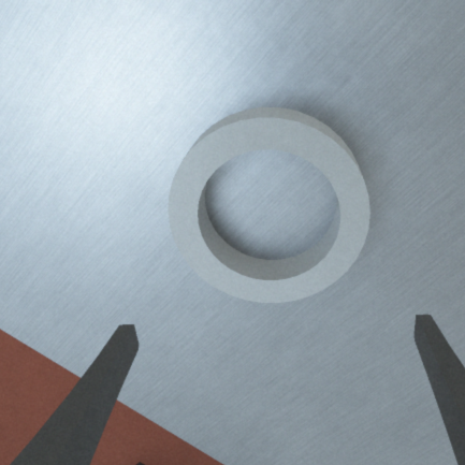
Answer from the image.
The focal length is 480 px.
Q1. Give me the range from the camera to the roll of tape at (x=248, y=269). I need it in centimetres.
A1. 27.8 centimeters

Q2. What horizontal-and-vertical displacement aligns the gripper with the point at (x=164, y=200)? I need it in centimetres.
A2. left: 6.7 centimeters / up: 0.3 centimeters

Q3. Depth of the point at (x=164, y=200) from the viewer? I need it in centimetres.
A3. 27.4 centimeters

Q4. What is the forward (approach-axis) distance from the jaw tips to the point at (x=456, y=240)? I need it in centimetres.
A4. 12.2 centimeters

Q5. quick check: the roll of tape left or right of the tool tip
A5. left

